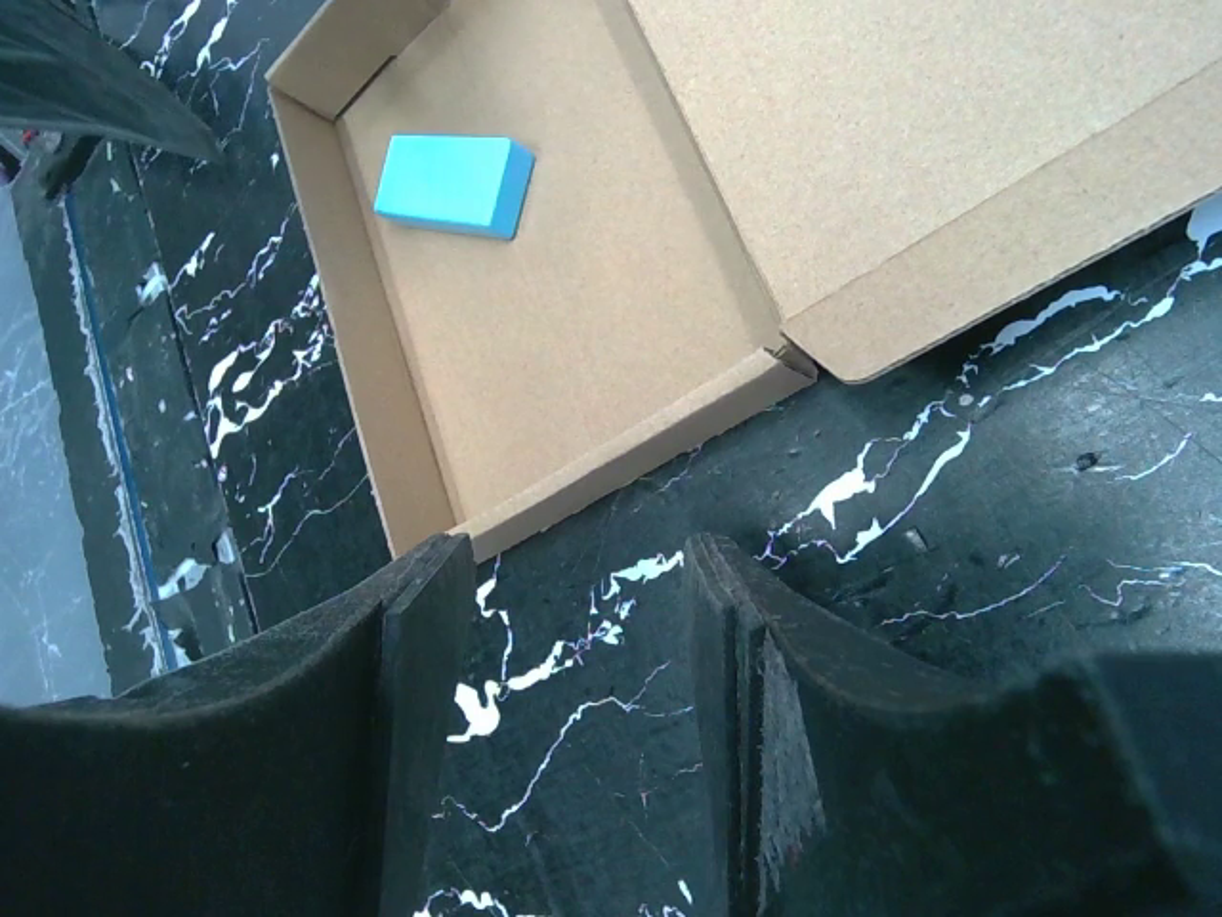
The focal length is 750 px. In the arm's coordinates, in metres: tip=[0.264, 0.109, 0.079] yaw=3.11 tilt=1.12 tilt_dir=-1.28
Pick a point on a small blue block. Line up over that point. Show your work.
Small blue block: at (443, 182)
Where the gripper would land: (710, 556)
Gap right in the picture ≈ -0.084 m
Gap up in the picture ≈ 0.124 m
Picture right, in the arm's axes = (cos(yaw), sin(yaw)) = (cos(3.11), sin(3.11)) = (-1.000, 0.032)
Picture up, in the arm's axes = (-sin(yaw), cos(yaw)) = (-0.032, -1.000)
Move = gap right × picture right + gap up × picture up = -0.084 × (-1.000, 0.032) + 0.124 × (-0.032, -1.000) = (0.080, -0.127) m
New position = tip + move = (0.264, 0.109) + (0.080, -0.127) = (0.344, -0.018) m
Length of the move = √(0.080² + (-0.127)²) = 0.150 m
Lined up already (within 0.02 m)? 0.150 ≥ 0.02, so no
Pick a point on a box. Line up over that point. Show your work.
Box: at (783, 190)
Where the gripper would land: (710, 556)
Gap right in the picture ≈ 0.037 m
Gap up in the picture ≈ 0.079 m
Picture right, in the arm's axes = (cos(yaw), sin(yaw)) = (cos(3.11), sin(3.11)) = (-1.000, 0.032)
Picture up, in the arm's axes = (-sin(yaw), cos(yaw)) = (-0.032, -1.000)
Move = gap right × picture right + gap up × picture up = 0.037 × (-1.000, 0.032) + 0.079 × (-0.032, -1.000) = (-0.040, -0.078) m
New position = tip + move = (0.264, 0.109) + (-0.040, -0.078) = (0.224, 0.031) m
Length of the move = √((-0.040)² + (-0.078)²) = 0.088 m
Lined up already (within 0.02 m)? 0.088 ≥ 0.02, so no
